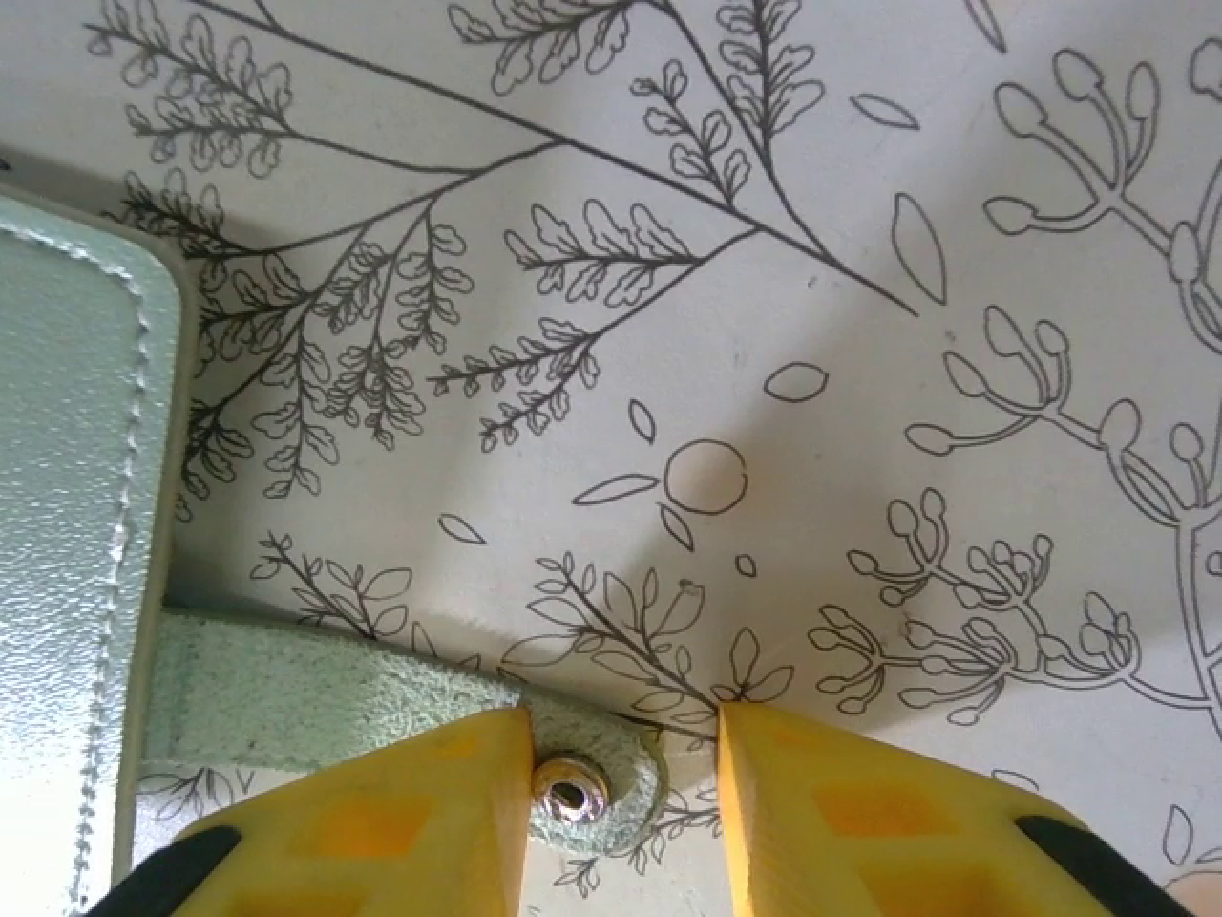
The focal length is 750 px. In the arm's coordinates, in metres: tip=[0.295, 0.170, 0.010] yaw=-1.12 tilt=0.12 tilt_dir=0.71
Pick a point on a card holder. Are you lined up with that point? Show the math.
Card holder: pixel (75, 535)
Where the gripper would land: (626, 742)
Offset right in the picture ~ -0.057 m
Offset up in the picture ~ 0.032 m
Picture right, in the arm's axes = (cos(yaw), sin(yaw)) = (cos(-1.12), sin(-1.12)) = (0.436, -0.900)
Picture up, in the arm's axes = (-sin(yaw), cos(yaw)) = (0.900, 0.436)
Move = offset right * picture right + offset up * picture up = -0.057 * (0.436, -0.900) + 0.032 * (0.900, 0.436) = (0.004, 0.065) m
New position = tip + move = (0.295, 0.170) + (0.004, 0.065) = (0.299, 0.235) m
Distance to move = sqrt(0.004**2 + 0.065**2) = 0.065 m
Lined up (within 0.02 m)? 0.065 >= 0.02, so no
